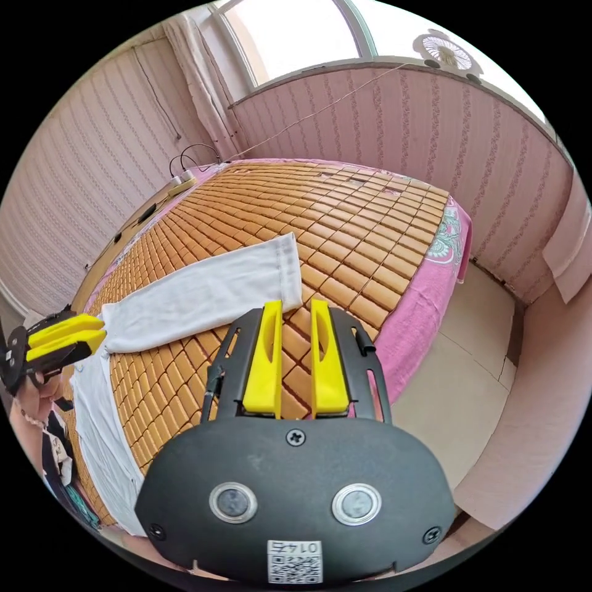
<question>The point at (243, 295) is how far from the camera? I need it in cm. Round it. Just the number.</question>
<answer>22</answer>
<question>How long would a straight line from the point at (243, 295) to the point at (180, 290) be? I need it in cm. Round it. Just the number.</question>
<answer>14</answer>
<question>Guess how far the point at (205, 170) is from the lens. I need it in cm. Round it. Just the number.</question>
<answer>72</answer>
